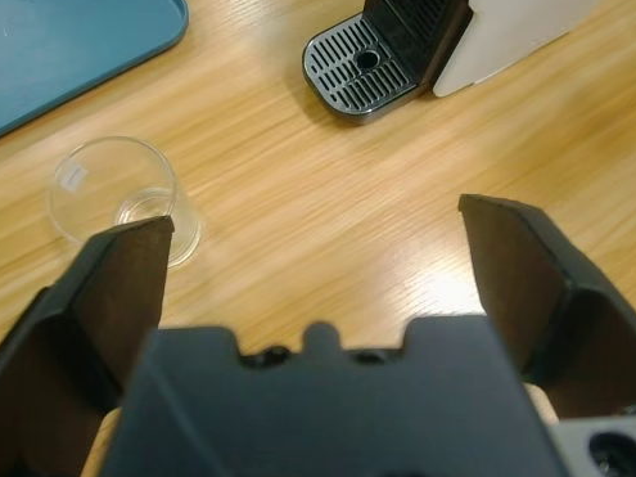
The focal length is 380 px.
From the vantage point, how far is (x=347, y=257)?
0.31m

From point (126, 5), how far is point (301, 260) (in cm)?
28.2

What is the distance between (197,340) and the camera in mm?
56

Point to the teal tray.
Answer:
(26,21)

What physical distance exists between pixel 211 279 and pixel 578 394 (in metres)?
0.26

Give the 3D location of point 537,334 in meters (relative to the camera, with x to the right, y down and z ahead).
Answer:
(0.047, 0.021, 0.082)

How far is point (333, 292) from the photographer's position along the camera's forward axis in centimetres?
30.1

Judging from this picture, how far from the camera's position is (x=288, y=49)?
1.142 feet

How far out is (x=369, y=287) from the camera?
0.30 m

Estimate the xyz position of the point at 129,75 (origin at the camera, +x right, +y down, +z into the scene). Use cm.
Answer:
(-16.4, -14.2, 33.1)

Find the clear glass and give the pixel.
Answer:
[125, 199]

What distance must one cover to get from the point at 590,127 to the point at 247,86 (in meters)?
0.31

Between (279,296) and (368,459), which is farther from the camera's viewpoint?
(279,296)

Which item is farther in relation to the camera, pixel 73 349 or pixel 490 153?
pixel 490 153

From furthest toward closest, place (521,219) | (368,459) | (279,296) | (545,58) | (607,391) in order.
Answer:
(545,58), (279,296), (521,219), (607,391), (368,459)

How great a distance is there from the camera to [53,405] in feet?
0.23

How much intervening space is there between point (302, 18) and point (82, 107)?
210mm

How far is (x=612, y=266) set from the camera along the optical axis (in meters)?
0.32

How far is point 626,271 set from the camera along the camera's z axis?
32.2 centimetres
